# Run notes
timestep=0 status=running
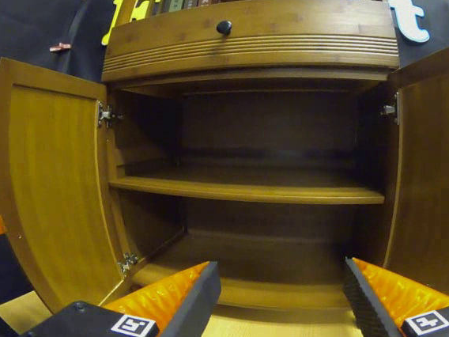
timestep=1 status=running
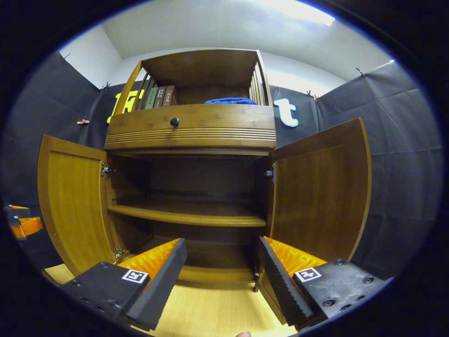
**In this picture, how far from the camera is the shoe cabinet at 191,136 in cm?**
39.4 cm

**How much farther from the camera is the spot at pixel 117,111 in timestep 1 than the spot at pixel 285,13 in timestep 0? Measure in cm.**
7.4 cm

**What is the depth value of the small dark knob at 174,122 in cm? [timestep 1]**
37.8 cm

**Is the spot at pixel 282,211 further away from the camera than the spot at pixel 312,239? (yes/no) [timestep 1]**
Yes

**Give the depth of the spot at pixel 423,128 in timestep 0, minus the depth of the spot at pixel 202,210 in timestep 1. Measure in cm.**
-27.7 cm

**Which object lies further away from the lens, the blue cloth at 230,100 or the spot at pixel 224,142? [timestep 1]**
The blue cloth at 230,100

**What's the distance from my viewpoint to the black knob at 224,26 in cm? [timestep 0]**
35.0 cm

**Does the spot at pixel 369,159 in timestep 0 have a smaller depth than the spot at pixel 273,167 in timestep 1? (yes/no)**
No

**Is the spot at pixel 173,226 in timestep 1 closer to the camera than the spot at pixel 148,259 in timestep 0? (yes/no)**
No

